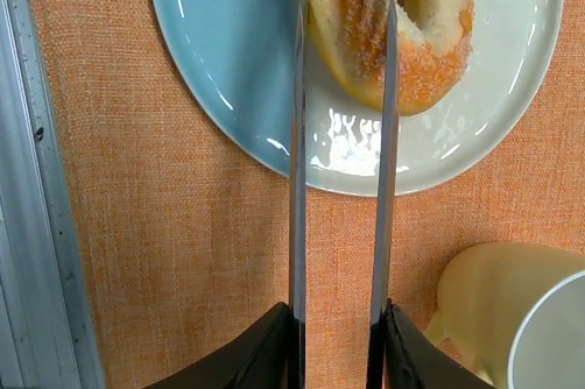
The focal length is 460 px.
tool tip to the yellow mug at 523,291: 4 inches.
